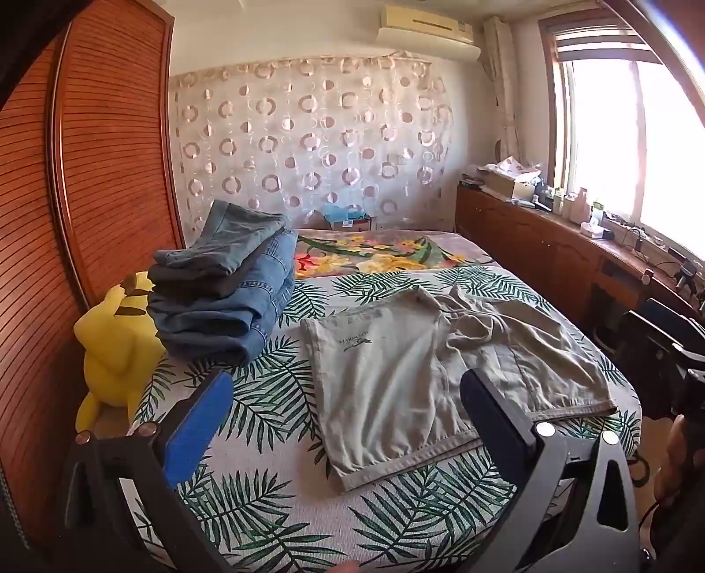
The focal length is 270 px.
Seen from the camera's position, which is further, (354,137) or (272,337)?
(354,137)

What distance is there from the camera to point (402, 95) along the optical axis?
5.329ft

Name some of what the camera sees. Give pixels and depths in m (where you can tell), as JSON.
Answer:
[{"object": "yellow plush toy", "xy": [115, 348], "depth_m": 0.393}, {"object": "slatted wooden wardrobe", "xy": [88, 176]}, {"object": "floral blanket", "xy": [375, 251], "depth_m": 1.274}, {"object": "cluttered wooden cabinet", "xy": [551, 251], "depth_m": 1.183}, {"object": "leaf-print bed cover", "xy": [273, 507], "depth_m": 0.165}]

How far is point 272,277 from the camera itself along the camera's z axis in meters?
0.348

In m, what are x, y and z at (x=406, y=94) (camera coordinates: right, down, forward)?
(0.459, -1.542, 1.616)

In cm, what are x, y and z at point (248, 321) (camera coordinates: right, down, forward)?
(-10.7, 2.7, 28.8)

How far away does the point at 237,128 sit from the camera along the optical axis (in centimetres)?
159.7

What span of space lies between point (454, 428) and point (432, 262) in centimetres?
104.0

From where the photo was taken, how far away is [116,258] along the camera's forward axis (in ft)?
2.100

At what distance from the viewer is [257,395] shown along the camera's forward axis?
273 mm

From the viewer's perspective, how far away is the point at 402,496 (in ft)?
0.572

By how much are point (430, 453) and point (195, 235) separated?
7.378ft

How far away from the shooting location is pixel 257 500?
0.169 m

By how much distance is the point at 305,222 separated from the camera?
2.035 metres

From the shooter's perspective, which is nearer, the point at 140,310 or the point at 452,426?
the point at 452,426

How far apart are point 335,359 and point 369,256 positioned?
37.51 inches

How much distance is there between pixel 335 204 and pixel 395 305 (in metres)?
1.749

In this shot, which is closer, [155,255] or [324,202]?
[155,255]
